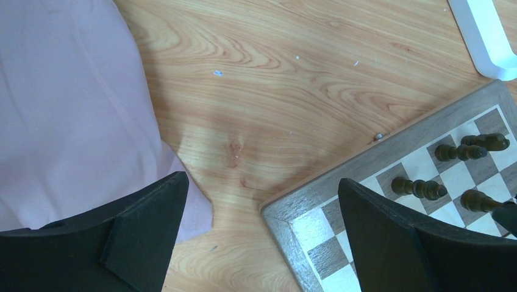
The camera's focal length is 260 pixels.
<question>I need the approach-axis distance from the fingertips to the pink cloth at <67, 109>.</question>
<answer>It's 6.0 cm.</answer>
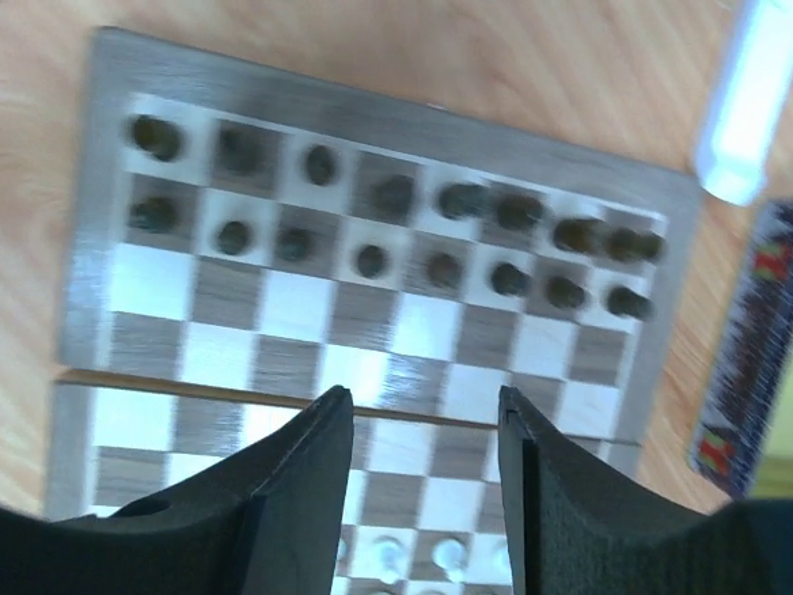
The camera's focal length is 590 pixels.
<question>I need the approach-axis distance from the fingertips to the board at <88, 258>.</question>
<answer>It's 9.8 cm.</answer>
